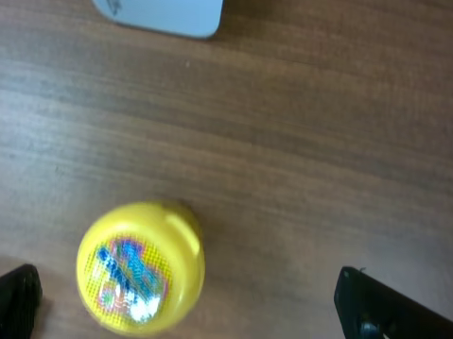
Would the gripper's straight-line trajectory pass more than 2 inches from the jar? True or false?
false
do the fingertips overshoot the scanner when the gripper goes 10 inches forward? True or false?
true
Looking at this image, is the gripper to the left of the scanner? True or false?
false
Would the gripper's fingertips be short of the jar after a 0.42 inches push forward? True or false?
true
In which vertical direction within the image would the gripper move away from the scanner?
down
